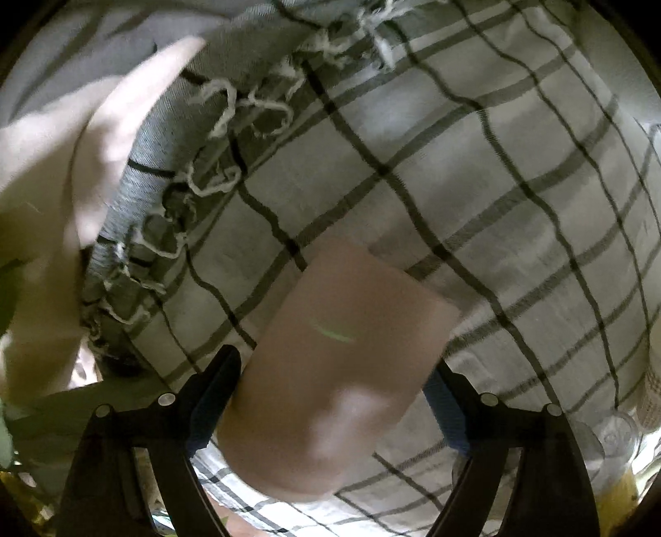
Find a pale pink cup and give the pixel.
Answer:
(339,371)

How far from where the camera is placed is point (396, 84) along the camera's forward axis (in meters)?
0.092

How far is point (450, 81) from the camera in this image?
0.086 metres

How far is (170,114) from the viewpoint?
3.53 inches

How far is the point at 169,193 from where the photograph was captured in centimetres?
11.3

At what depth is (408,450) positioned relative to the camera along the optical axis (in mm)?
125

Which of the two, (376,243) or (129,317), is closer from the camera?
(376,243)

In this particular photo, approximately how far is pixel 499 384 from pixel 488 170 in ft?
0.359

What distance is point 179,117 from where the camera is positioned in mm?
92

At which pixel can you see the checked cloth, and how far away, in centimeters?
[495,206], 9.4 centimeters

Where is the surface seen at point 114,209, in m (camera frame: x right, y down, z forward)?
(-0.129, -0.043, 0.108)

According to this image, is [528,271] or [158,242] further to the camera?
[158,242]

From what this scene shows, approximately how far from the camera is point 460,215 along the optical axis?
9.9 centimetres

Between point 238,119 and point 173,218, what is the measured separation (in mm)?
68

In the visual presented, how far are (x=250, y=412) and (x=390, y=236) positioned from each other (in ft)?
0.308

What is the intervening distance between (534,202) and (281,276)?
0.436ft

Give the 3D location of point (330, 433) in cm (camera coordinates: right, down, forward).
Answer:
(0.1, 5.4, 7.9)

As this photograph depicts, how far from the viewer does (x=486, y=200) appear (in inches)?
3.74

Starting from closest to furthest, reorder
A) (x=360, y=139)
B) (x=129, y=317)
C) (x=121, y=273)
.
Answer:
(x=360, y=139)
(x=121, y=273)
(x=129, y=317)
